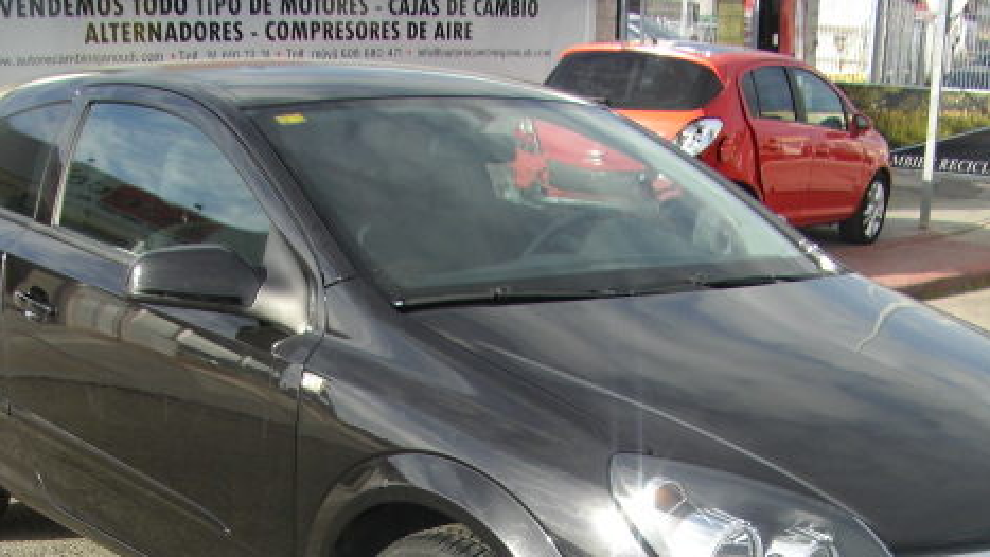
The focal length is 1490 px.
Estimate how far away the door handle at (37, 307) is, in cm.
376.6
